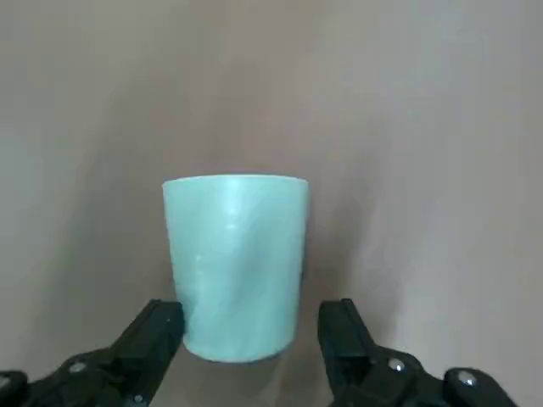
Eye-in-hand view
Q: Determine the physical width of the green IKEA cup located at (236, 226).
A: Close to 5.9 centimeters.
Q: Could you estimate how far the green IKEA cup located at (236, 226) is from the camera?
A: It's about 13.4 centimeters away.
